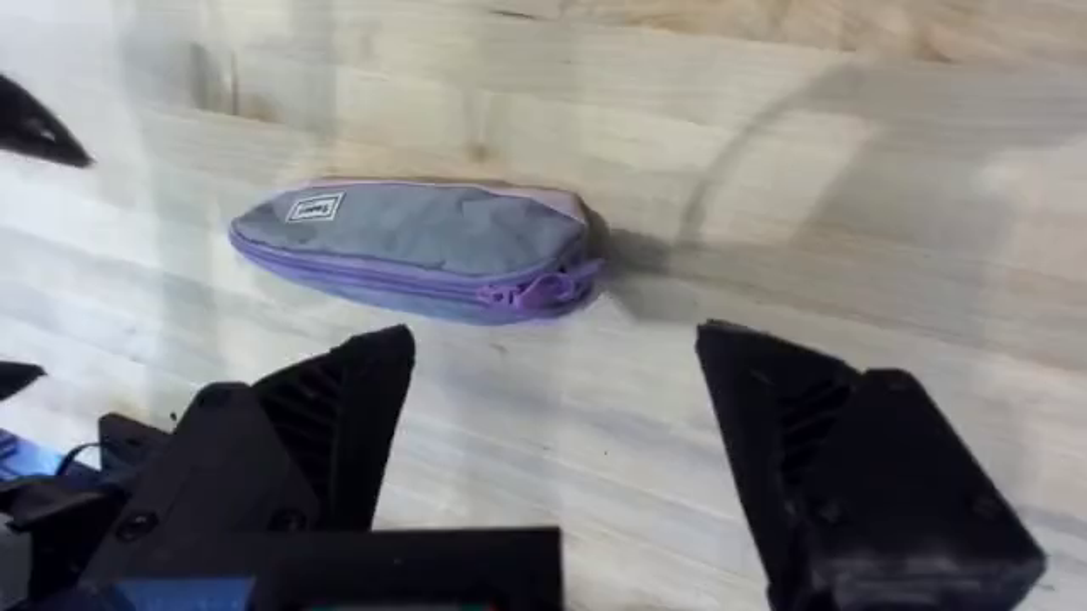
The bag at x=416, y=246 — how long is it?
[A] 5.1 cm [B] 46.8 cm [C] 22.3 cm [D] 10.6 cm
C
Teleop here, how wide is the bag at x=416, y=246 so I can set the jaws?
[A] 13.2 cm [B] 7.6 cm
B
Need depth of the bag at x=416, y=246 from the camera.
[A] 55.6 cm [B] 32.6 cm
B
